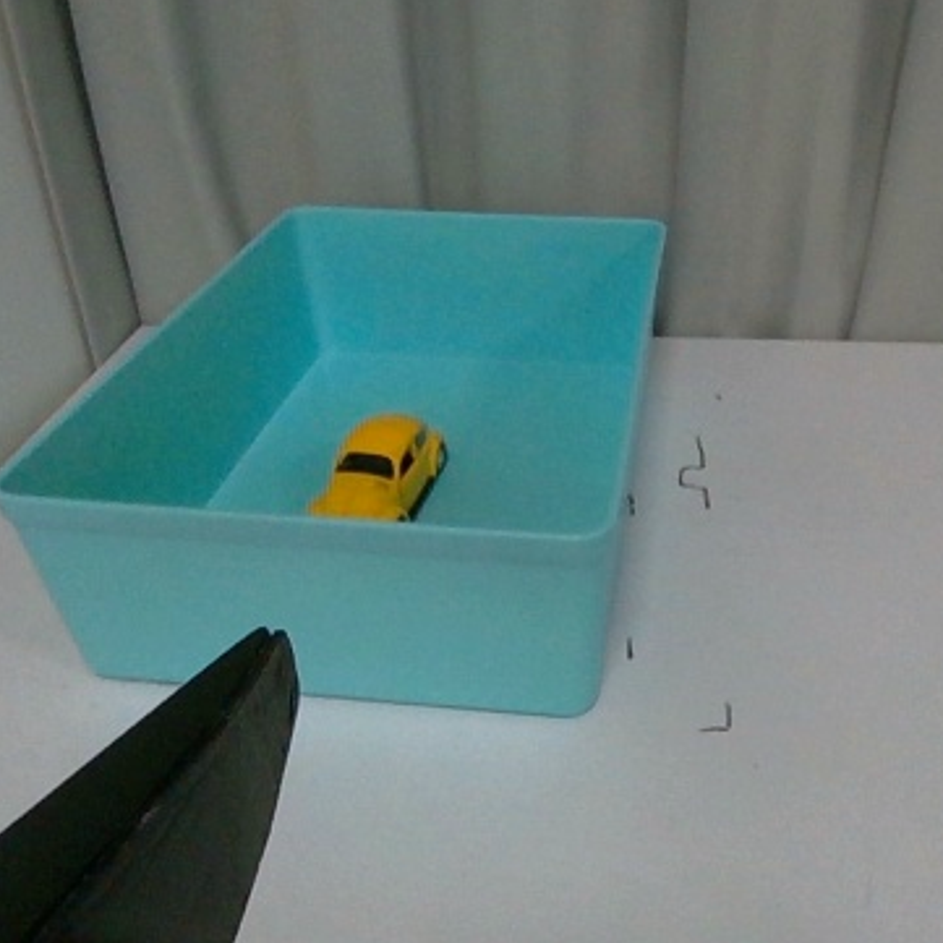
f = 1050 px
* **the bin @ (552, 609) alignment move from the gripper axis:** 0.028 m left and 0.179 m down
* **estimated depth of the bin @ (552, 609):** 0.377 m
